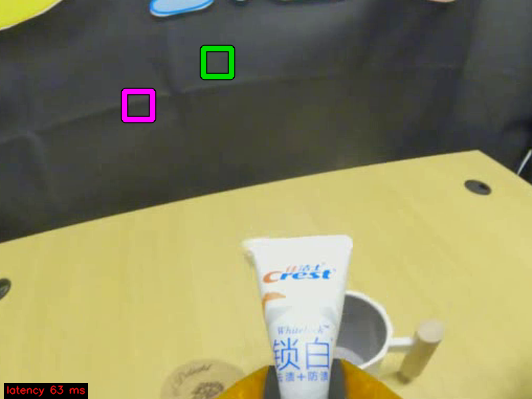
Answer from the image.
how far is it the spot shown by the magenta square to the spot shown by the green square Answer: The distance from the spot shown by the magenta square to the spot shown by the green square is 17.7 centimeters.
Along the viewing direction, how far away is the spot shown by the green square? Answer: Along the camera's viewing axis, the spot shown by the green square is 60.0 centimeters out.
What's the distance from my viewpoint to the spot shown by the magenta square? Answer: Looking through the camera, the spot shown by the magenta square is about 60.4 centimeters away.
